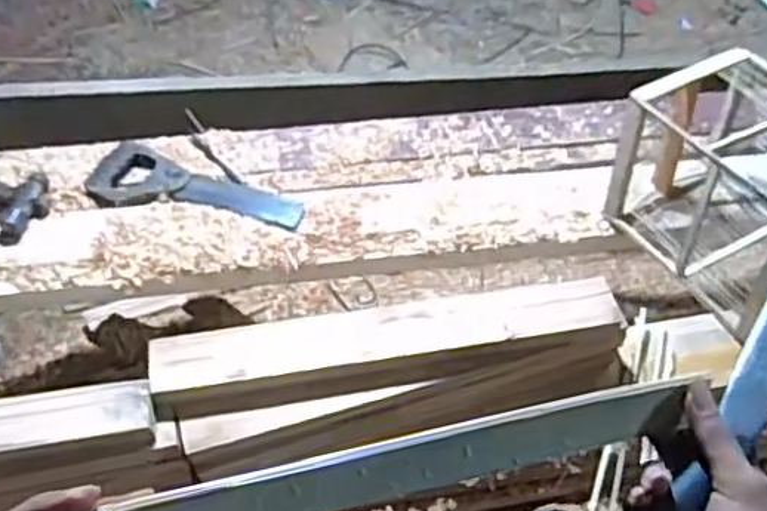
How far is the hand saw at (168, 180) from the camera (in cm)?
125.4
